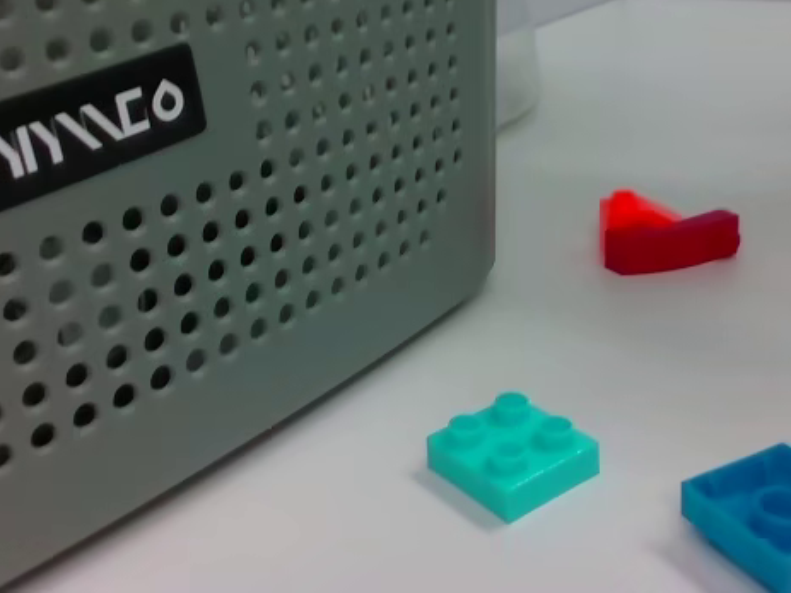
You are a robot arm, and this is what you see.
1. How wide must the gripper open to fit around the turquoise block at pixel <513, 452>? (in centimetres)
3.4 cm
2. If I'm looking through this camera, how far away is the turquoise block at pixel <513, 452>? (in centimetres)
26.0 cm
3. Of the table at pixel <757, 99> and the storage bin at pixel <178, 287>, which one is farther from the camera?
the table
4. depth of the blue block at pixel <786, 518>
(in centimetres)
22.9 cm
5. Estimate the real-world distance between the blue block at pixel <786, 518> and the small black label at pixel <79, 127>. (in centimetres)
17.5 cm
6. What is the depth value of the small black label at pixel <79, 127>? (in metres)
0.222 m
